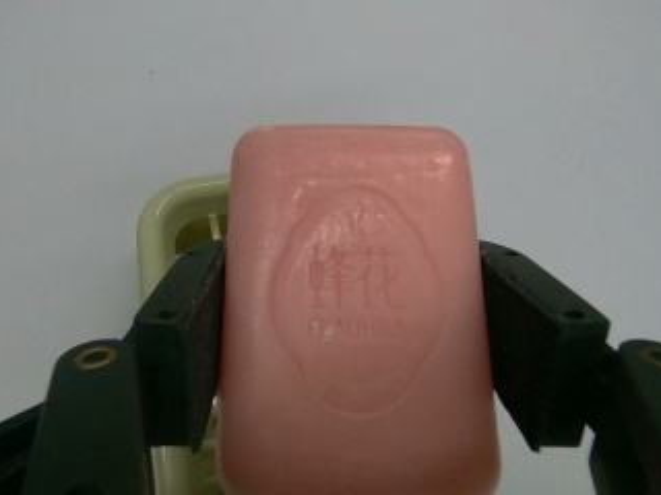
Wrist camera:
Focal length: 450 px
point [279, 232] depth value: 3 in.
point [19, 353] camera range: 6 in.
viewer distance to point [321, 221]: 3 in.
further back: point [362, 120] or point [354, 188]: Point [362, 120].
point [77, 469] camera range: 2 in.
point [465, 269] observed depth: 3 in.
